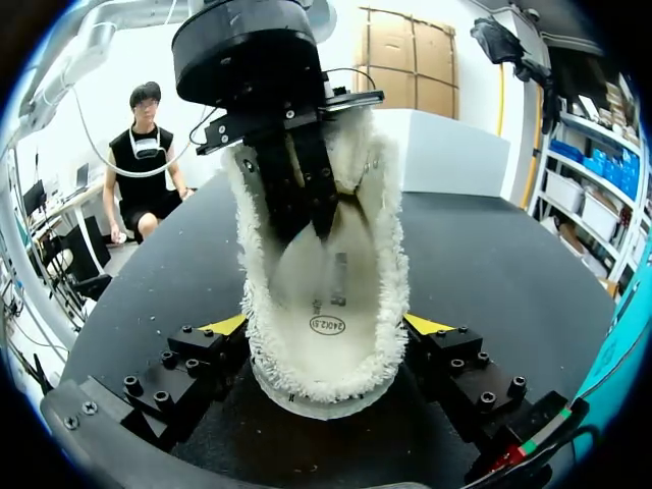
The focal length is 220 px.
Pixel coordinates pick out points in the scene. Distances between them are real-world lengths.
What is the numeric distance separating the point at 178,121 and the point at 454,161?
5.769 ft

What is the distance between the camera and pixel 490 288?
0.145 metres

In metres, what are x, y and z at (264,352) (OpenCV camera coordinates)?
(-0.022, 0.039, 0.066)

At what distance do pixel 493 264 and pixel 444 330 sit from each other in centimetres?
15.7

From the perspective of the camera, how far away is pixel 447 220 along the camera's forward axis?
257 mm

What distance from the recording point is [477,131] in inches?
11.60

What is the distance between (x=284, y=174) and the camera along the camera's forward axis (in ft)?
0.438

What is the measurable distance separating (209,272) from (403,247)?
18.1 centimetres

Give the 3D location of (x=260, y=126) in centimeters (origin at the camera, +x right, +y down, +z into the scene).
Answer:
(-4.1, -7.1, 11.4)

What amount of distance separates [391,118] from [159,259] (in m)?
0.417

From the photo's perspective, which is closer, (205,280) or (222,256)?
(205,280)

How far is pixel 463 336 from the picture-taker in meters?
0.066

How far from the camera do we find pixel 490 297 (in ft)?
0.448

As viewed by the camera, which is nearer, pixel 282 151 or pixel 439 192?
pixel 282 151

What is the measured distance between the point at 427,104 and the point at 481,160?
1219 mm

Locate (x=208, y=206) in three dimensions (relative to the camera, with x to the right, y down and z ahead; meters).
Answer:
(-0.181, -0.054, 0.289)

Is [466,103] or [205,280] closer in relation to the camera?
[205,280]

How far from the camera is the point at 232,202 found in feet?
0.978

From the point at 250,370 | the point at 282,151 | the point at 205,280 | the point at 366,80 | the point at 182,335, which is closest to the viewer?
the point at 182,335

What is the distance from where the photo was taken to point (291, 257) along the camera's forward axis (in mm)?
129

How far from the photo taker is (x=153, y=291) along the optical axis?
13.5cm

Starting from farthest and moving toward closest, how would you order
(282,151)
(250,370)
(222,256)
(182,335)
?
(222,256), (282,151), (250,370), (182,335)

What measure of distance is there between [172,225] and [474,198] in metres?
0.516
